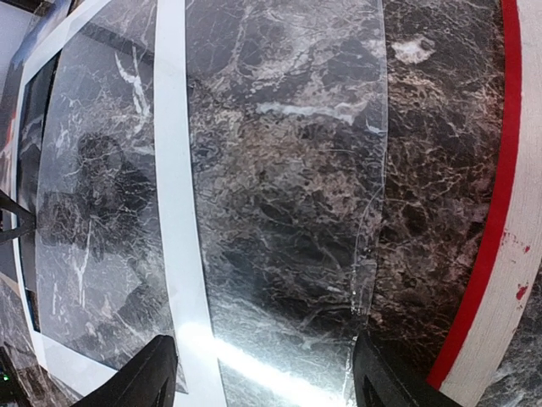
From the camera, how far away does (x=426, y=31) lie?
0.287ft

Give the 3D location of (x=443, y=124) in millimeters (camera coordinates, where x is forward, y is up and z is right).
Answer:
(86, 28, 63)

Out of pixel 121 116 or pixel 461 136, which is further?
pixel 121 116

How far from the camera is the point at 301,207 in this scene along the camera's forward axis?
0.109m

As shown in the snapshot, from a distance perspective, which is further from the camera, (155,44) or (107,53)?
(107,53)

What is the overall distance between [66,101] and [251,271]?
23.2cm

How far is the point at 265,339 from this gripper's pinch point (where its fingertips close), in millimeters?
21

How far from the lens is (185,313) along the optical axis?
13.4cm

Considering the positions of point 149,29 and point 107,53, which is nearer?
point 149,29

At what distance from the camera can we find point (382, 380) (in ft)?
0.222

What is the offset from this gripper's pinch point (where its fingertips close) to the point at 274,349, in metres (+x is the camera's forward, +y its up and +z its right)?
(0.018, -0.009, 0.005)

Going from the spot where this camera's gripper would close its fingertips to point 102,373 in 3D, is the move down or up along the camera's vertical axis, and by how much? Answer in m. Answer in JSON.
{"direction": "down", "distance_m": 0.079}

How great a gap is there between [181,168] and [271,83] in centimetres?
5.9

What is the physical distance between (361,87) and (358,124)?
1.5 centimetres

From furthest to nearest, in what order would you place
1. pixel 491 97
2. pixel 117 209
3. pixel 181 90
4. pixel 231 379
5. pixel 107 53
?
pixel 107 53 > pixel 117 209 > pixel 181 90 > pixel 231 379 > pixel 491 97

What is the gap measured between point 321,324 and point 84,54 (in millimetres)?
278

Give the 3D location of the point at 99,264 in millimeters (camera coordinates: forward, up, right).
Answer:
(170, -40, -109)

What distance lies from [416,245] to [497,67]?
0.075 meters

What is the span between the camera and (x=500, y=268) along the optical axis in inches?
2.92

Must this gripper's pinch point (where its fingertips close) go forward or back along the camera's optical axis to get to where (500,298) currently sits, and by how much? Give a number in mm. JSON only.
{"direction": "back", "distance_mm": 20}

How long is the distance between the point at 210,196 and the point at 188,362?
8.8 centimetres

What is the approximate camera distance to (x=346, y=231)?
0.333 feet

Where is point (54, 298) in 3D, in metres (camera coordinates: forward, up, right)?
(0.211, -0.088, -0.193)

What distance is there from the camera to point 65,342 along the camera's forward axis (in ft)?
0.667

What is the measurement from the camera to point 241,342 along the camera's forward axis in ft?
0.390

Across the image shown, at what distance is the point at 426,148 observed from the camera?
89 millimetres

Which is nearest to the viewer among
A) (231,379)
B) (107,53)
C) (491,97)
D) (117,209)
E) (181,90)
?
(491,97)
